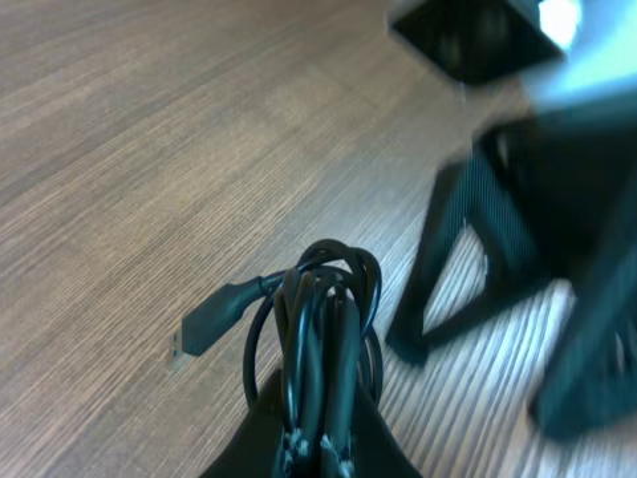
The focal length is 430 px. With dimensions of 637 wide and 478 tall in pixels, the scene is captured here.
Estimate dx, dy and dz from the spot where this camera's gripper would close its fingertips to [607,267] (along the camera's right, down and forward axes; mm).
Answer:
(63, -28, -3)

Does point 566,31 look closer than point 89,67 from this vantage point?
Yes

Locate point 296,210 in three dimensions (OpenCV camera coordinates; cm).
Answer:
(-1.8, -2.3, 35.2)

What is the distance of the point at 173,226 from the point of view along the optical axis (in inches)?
12.50

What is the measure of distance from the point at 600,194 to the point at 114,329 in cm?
26.4

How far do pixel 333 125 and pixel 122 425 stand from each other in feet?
1.005

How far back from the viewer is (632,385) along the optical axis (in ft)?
0.311

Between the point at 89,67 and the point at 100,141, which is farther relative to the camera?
the point at 89,67

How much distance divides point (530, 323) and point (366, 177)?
0.182 metres

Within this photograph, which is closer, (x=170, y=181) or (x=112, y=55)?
(x=170, y=181)

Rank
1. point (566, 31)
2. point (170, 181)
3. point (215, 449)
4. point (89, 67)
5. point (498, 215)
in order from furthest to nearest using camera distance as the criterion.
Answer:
1. point (89, 67)
2. point (170, 181)
3. point (215, 449)
4. point (498, 215)
5. point (566, 31)

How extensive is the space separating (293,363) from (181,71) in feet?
1.323

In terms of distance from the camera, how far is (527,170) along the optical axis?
0.145 metres

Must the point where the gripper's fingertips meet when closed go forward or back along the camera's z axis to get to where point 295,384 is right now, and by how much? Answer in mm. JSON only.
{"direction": "back", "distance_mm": 21}

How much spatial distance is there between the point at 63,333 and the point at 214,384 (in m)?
0.097

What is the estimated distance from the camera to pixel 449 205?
0.497 ft

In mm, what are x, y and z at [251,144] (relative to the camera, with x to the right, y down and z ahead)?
(-59, -84, 381)

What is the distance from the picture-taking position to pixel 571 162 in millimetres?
129

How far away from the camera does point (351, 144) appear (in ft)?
1.345

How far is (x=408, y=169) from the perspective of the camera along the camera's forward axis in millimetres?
409

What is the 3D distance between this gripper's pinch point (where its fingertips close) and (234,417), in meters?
0.184

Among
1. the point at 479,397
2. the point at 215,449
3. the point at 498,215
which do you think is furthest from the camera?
the point at 479,397

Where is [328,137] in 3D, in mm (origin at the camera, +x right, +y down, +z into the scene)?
(9, -96, 407)

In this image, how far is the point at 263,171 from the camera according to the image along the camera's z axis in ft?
1.202

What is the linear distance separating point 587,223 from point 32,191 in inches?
13.36

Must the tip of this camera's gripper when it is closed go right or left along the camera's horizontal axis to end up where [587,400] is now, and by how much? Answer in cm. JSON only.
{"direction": "right", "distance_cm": 5.9}

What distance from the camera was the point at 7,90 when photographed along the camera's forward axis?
0.352 meters
